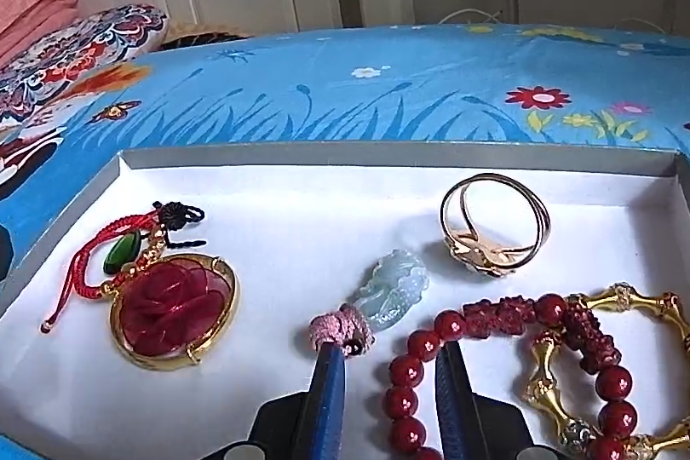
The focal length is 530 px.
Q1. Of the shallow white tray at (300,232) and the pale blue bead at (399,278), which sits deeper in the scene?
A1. the shallow white tray

